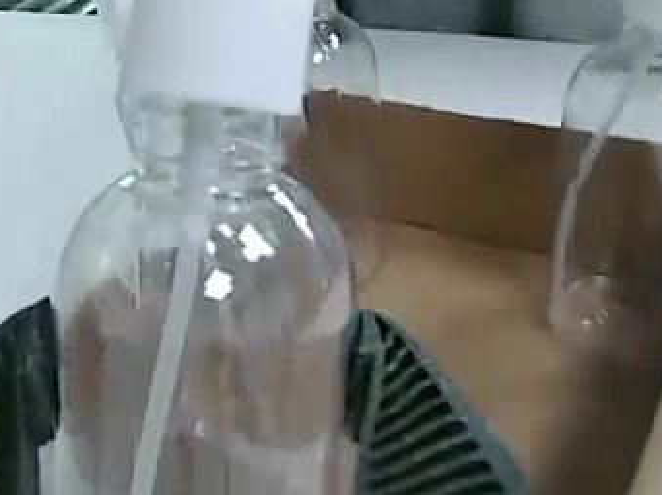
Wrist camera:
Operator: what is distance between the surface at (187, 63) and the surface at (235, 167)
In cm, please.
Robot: 1.5cm
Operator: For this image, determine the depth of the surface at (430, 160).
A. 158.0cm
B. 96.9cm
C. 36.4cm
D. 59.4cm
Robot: C
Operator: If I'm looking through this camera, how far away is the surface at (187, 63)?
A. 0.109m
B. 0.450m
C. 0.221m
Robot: A
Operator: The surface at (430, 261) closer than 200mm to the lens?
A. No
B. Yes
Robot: A
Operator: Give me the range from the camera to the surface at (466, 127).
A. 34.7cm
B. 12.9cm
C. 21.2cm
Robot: A
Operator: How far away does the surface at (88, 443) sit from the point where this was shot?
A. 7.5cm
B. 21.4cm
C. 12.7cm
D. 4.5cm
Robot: C
